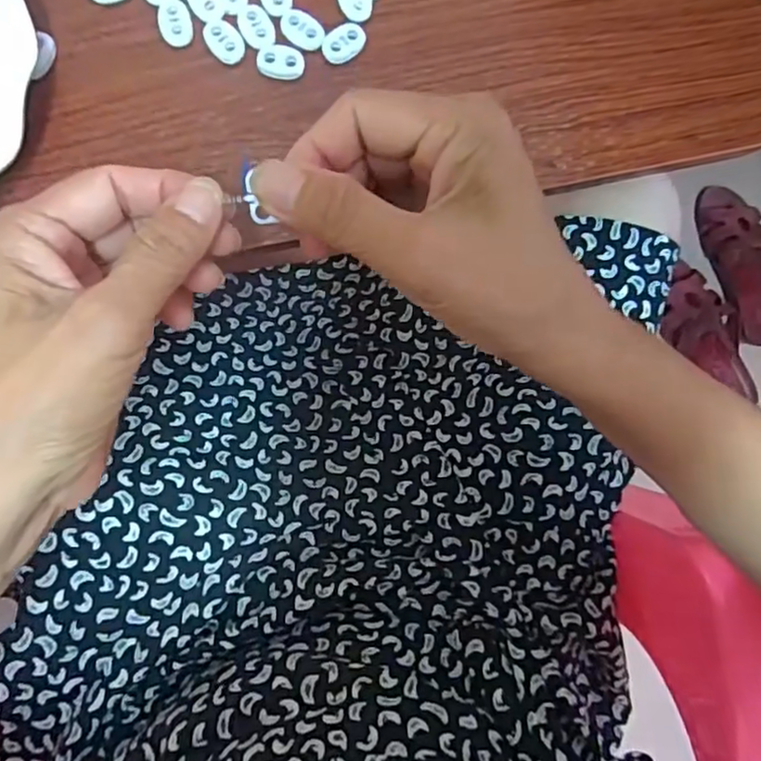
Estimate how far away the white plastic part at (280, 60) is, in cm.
30.6
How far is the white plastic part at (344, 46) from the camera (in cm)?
31.0
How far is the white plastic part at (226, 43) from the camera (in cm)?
30.6
